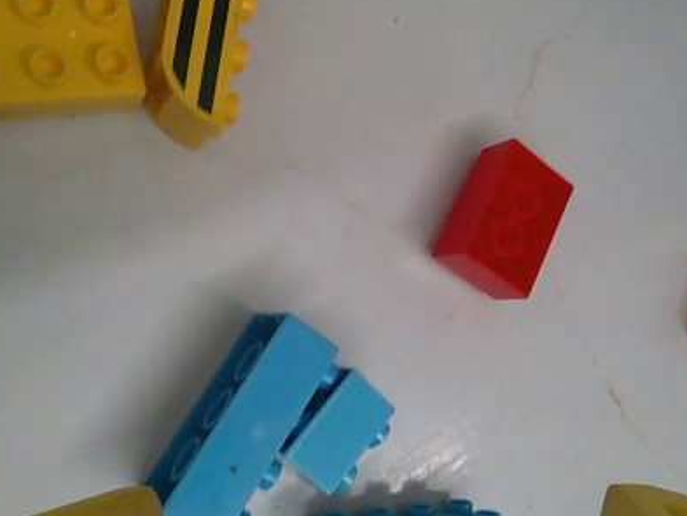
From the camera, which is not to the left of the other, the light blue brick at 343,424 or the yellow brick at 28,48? the light blue brick
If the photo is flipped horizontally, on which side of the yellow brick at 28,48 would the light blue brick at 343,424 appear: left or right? left
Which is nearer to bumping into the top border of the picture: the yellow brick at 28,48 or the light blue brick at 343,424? the yellow brick
